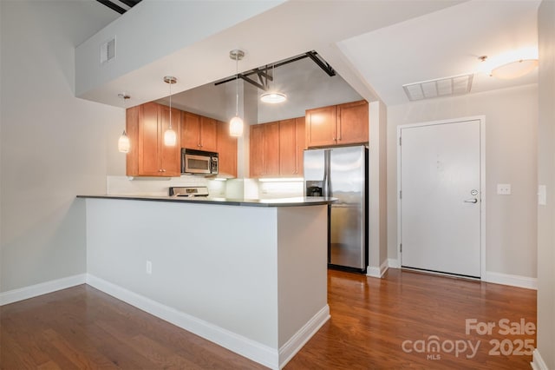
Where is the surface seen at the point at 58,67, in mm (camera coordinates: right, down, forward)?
(-2523, -1354, 3090)

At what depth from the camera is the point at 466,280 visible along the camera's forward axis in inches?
134

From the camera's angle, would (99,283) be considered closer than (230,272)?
No

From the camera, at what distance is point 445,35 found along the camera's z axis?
7.05 feet

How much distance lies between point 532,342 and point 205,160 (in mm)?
4322

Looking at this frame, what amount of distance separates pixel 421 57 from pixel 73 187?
4057mm

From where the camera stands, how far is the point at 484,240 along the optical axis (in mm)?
3375

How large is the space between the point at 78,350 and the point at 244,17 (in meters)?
2.62

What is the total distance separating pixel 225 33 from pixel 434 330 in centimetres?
284

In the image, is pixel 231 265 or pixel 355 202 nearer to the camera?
pixel 231 265

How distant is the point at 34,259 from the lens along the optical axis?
9.69 ft

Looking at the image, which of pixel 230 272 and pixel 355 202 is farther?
pixel 355 202

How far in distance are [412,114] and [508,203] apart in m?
1.62

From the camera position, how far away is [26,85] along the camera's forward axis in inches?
112

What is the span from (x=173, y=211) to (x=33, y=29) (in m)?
2.64

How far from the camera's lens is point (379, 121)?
3617mm

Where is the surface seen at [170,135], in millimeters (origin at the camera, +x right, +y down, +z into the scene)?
(-1048, -488, 2625)

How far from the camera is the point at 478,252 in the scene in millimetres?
3404

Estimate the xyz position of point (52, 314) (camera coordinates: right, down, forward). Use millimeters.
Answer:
(-2088, 1203, 2488)

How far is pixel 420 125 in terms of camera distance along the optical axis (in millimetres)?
3738

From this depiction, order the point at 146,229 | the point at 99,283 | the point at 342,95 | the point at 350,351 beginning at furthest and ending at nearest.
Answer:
1. the point at 342,95
2. the point at 99,283
3. the point at 146,229
4. the point at 350,351

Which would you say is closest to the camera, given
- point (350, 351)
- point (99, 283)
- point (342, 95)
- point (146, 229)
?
point (350, 351)

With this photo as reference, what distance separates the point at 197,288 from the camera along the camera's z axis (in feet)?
7.16
